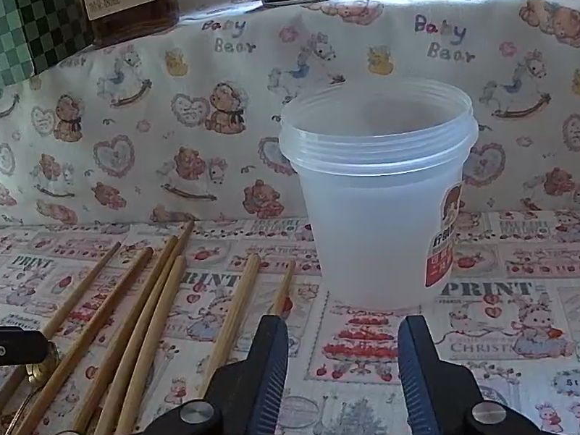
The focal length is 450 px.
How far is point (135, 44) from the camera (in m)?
0.262
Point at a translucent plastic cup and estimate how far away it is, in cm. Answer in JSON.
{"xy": [377, 155], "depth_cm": 18.0}
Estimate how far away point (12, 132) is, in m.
0.298
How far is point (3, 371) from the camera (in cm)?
20.5
